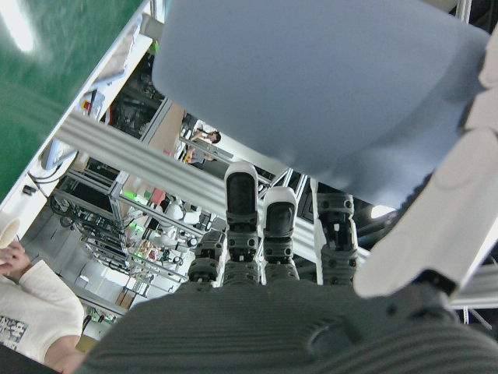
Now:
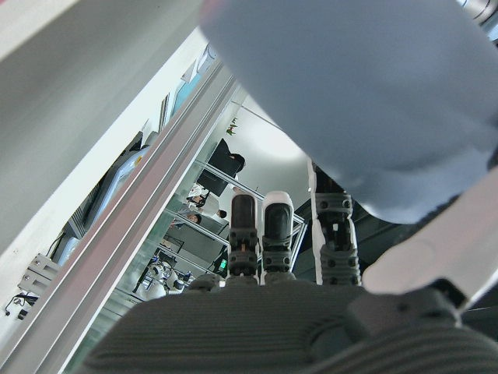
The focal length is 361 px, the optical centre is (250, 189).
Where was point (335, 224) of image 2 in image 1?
moved
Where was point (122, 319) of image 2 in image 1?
on the gripper
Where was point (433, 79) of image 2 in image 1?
out of view
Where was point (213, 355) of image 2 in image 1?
on the gripper
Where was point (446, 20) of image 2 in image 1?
out of view
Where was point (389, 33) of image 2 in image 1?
out of view
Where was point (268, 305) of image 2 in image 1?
on the gripper
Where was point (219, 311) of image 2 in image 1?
on the gripper
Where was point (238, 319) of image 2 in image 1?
on the gripper
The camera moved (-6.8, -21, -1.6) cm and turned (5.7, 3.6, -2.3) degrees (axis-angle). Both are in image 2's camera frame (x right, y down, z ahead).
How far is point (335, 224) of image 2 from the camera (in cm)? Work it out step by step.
Same point in image 1: it moved, so can't triangulate
Estimated depth: about 17.2 cm
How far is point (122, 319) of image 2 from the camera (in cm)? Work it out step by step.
Same point in image 1: it moves with the camera, so can't triangulate
Estimated depth: about 7.8 cm
